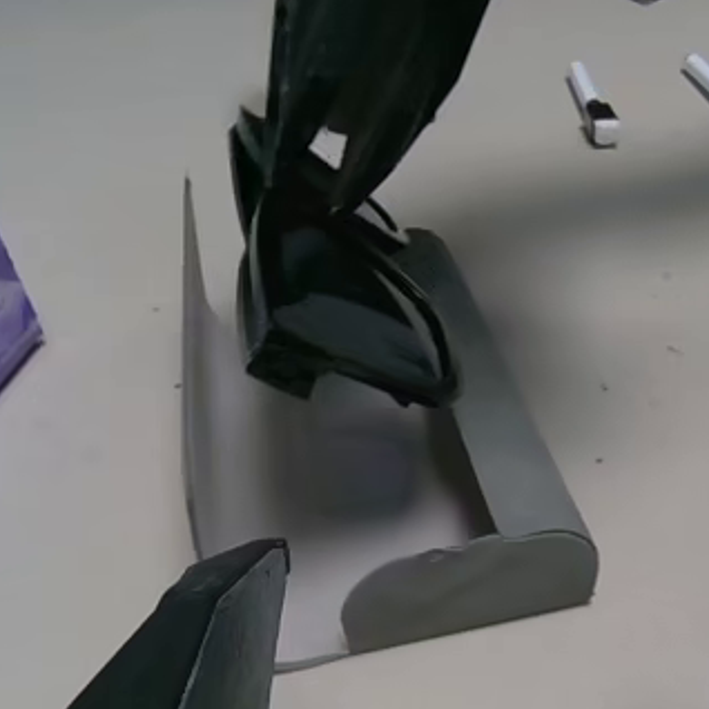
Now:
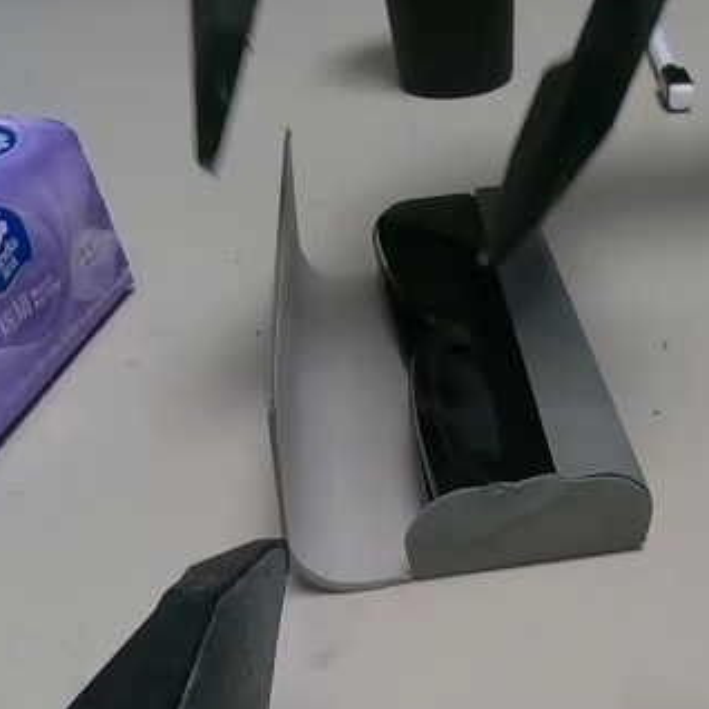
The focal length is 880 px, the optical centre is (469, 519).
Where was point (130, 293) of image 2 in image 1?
[39, 346]
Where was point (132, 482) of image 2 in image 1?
[43, 554]
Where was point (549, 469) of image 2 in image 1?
[491, 530]
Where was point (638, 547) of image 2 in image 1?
[587, 601]
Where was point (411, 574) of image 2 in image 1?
[348, 648]
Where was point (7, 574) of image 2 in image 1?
out of view
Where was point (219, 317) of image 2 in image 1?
[136, 370]
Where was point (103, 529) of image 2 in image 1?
[11, 608]
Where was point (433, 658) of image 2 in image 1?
out of view
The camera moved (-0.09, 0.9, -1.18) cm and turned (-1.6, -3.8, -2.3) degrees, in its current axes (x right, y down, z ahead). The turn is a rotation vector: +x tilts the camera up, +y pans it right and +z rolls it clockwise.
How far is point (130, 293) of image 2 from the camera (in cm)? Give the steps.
In image 1: (39, 346)
Lens distortion: small
Without the rotation = (39, 346) rotated by (1.6, 3.8, 2.3) degrees = (114, 310)
Disparity in y = 310 - 293 = 17 px
Pixels from centre = 310 - 519 = -209 px
Depth = (focal length × move down - pixels from centre × move ahead) / disparity = (880 × 0.9 - (-209) × (-1.18)) / 17 = (792 - 246.62) / 17 = 545.38 / 17 = 32.1 cm
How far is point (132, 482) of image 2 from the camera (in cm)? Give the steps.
In image 1: (43, 554)
Lens distortion: small
Without the rotation = (43, 554) rotated by (1.6, 3.8, 2.3) degrees = (113, 513)
Disparity in y = 513 - 482 = 31 px
Pixels from centre = 513 - 519 = -6 px
Depth = (focal length × move down - pixels from centre × move ahead) / disparity = (880 × 0.9 - (-6) × (-1.18)) / 31 = (792 - 7.08) / 31 = 784.92 / 31 = 25.3 cm
